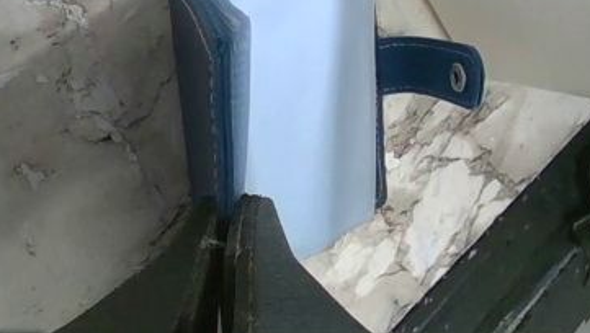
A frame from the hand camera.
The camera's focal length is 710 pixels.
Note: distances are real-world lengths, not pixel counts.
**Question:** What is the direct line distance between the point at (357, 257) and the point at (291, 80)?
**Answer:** 90 millimeters

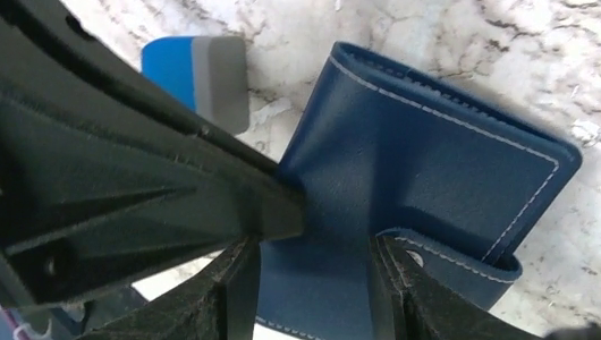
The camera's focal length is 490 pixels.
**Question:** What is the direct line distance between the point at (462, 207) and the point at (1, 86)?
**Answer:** 116 millimeters

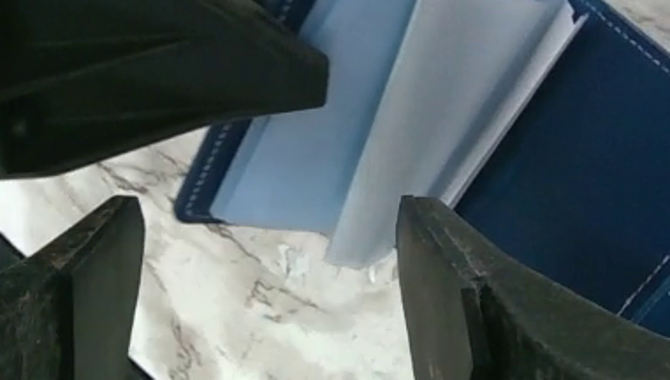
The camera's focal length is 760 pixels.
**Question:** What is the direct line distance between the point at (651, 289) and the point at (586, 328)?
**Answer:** 121 millimeters

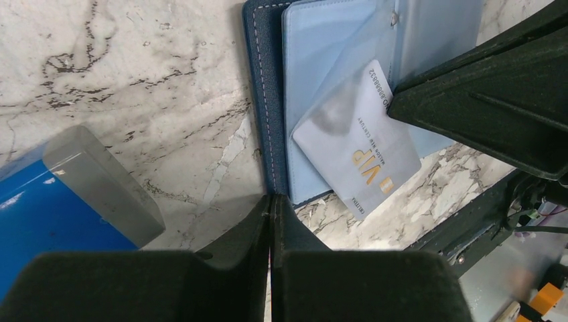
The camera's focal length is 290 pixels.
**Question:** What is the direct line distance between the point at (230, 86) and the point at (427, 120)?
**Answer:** 97 millimeters

